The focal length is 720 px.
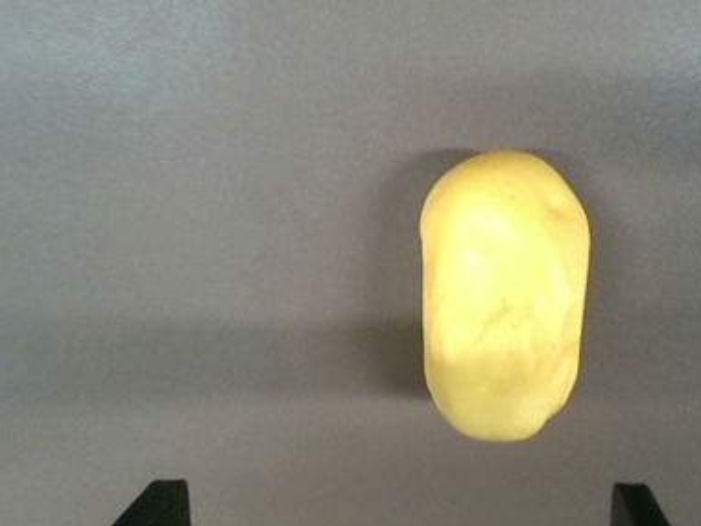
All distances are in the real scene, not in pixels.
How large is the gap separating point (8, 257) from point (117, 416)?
2.71 inches

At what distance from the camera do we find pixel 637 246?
247 mm

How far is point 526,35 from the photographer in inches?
9.19

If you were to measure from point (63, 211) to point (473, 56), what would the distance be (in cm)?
15.1

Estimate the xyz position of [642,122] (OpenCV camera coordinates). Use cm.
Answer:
(10.1, -4.9, 23.6)

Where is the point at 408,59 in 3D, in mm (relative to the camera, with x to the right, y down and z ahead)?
(20, -68, 239)

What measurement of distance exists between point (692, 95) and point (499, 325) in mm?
110

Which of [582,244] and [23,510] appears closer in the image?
[582,244]

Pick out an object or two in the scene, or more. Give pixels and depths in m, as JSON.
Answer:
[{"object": "potato", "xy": [504, 294], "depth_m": 0.202}]

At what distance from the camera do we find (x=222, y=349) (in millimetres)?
270

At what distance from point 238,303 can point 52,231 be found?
6.9 cm

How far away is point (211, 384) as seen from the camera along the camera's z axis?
0.274 meters

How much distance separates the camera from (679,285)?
0.815ft

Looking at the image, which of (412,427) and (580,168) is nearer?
(580,168)

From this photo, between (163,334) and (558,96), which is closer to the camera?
(558,96)

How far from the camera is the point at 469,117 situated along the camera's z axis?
24.2cm

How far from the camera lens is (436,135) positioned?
244 mm

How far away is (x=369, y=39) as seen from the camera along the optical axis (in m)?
0.239
